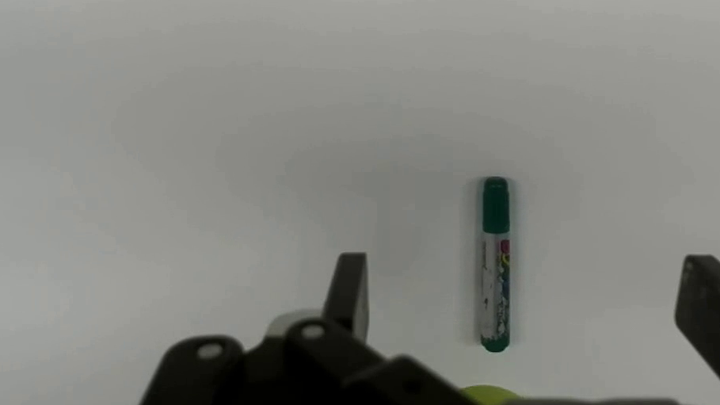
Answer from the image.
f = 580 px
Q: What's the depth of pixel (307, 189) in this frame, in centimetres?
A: About 37.4 centimeters.
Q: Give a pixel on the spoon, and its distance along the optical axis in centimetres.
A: No spoon in view.
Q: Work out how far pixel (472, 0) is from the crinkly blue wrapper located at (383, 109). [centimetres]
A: No crinkly blue wrapper in this image.
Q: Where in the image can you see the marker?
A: (494, 276)
